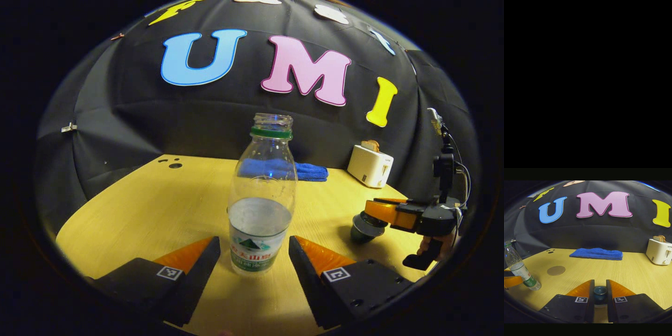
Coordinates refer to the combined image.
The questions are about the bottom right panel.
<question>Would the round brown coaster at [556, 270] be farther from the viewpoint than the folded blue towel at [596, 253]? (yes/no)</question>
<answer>No</answer>
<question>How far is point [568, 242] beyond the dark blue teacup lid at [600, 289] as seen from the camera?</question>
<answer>Around 49.0 cm deeper.</answer>
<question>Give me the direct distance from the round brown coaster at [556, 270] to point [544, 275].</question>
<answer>7.4 cm</answer>
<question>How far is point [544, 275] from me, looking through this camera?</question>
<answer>I'd estimate 26.7 cm.</answer>
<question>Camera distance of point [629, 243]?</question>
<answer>Close to 43.3 cm.</answer>
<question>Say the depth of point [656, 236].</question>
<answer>Its depth is about 29.2 cm.</answer>
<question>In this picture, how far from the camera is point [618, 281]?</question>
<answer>22.2 cm or so.</answer>
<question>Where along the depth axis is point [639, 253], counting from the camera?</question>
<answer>Approximately 44.8 cm.</answer>
